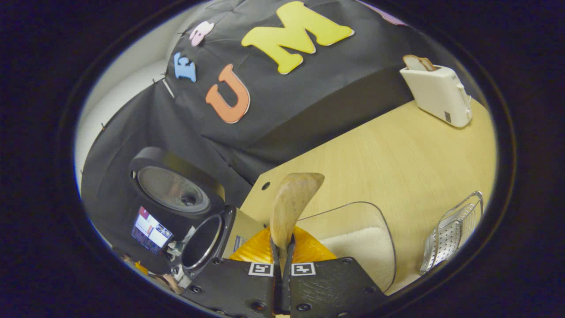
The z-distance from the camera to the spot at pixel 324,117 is 51.1 cm.
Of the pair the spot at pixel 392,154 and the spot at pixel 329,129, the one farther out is the spot at pixel 329,129.
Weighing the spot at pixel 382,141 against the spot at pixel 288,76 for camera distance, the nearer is the spot at pixel 382,141.
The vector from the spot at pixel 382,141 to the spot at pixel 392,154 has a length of 8.4 cm.
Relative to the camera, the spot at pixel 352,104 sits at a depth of 42.6 cm.
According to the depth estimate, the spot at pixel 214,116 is 75.0 cm from the camera.
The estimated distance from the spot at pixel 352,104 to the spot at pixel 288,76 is 26.7 cm.
